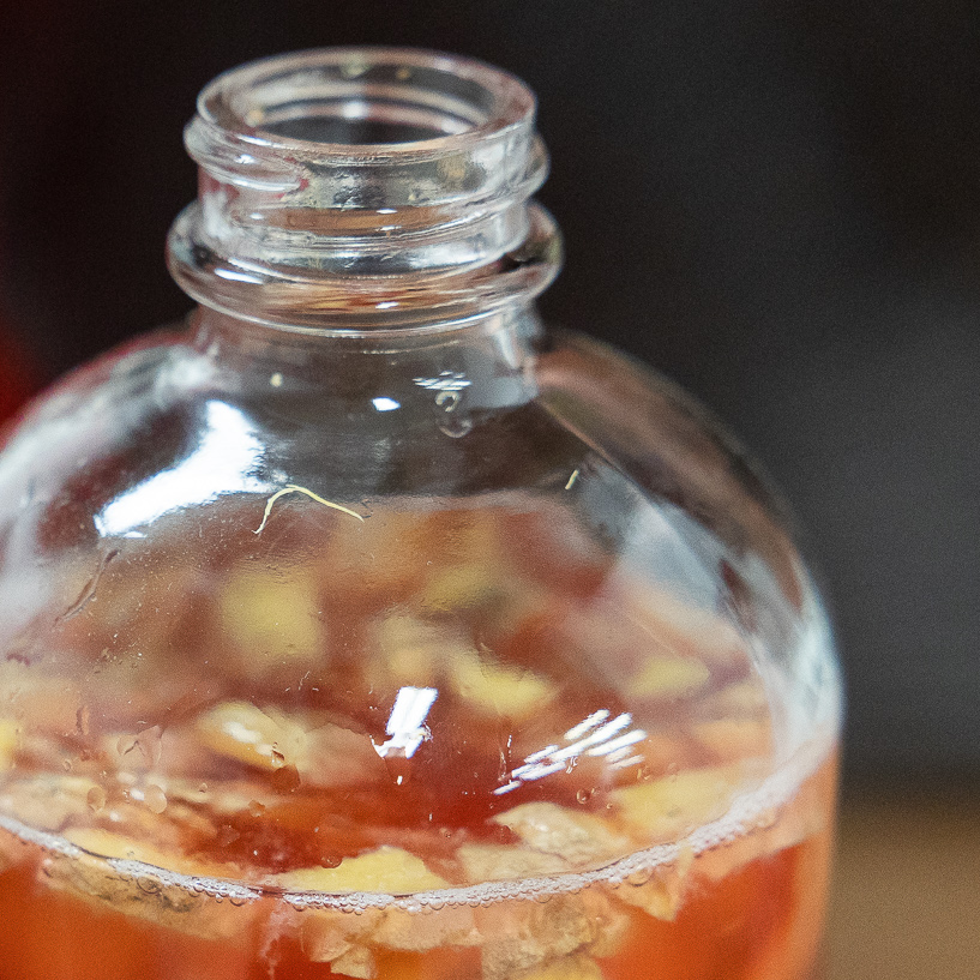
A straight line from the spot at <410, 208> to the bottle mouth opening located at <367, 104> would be 2.4 cm long.
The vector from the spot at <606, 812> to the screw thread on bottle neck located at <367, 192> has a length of 5.1 cm.
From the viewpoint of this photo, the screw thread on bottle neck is 30.5 cm away.
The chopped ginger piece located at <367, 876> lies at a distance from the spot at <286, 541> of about 2.8 cm.
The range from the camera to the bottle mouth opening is 32.6 cm.
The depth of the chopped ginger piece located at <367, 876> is 30.0 cm.
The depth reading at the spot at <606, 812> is 30.3 cm.
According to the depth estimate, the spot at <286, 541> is 31.1 cm from the camera.
